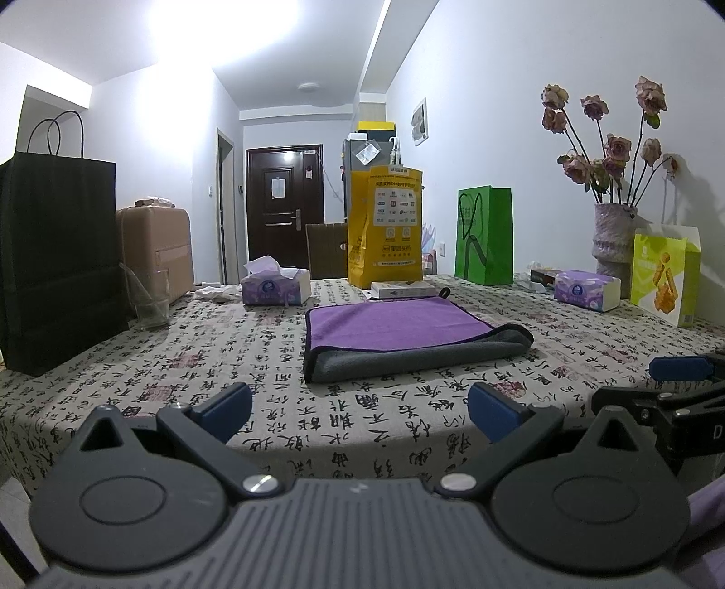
Looking at this photo, what's the depth of the green bag at (485, 235) in cm? Around 84.3 centimeters
What depth would a depth sensor at the camera report for the small box at (403, 289) in cm? Around 73.1 centimeters
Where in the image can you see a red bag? Not found
Need depth of the spot at pixel (251, 51) from the camera. Give it in cm. Around 255.3 centimeters
Locate a yellow bag and estimate the distance from the camera (cm). (385, 227), 80.4 centimeters
